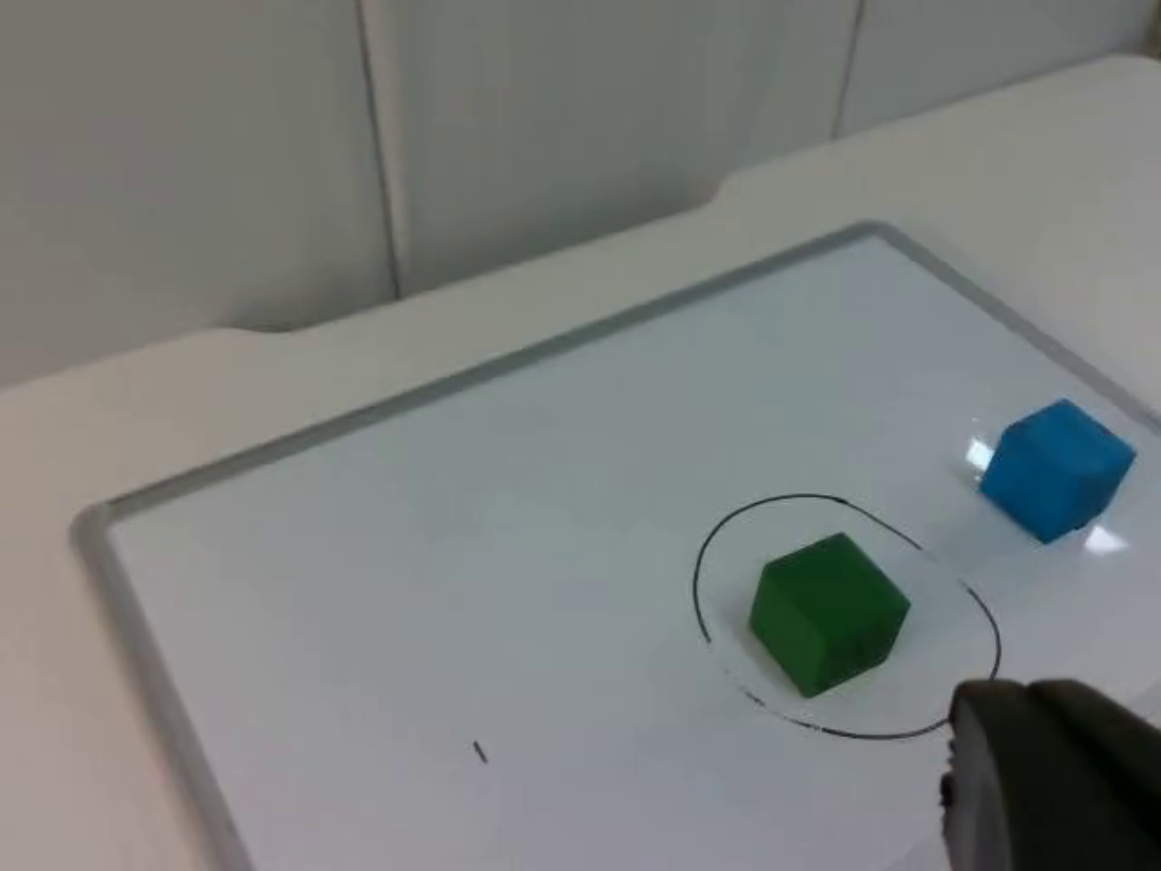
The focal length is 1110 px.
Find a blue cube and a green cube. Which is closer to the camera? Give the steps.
Blue cube: at (1056, 472), depth ≈ 57.7 cm
Green cube: at (828, 614), depth ≈ 50.1 cm
Comparison: 50.1 < 57.7
Closer: green cube
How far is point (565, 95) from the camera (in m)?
0.762
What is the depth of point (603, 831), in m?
0.479
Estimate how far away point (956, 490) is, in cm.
62.9
